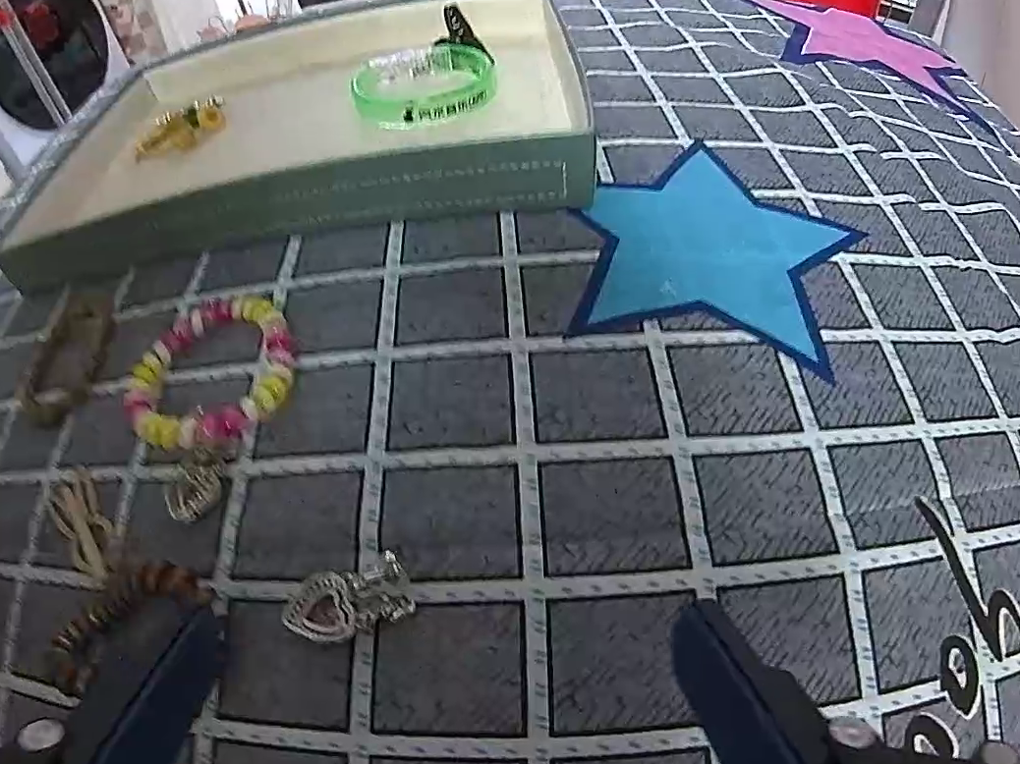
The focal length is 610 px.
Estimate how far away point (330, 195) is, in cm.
21.5
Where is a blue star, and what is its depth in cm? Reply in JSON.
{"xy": [692, 241], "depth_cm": 20.0}
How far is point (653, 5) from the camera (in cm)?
33.2
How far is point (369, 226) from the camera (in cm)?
23.0
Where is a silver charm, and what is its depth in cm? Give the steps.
Location: (331, 608)
Endpoints: (335, 571), (355, 632)
Size in the image = sqrt((355 - 335)**2 + (632 - 571)**2) = 64 px
Real size ~ 1.7 cm
Distance from the camera = focal length * real size / size in the image = 610 * 1.7 / 64 = 16.2 cm
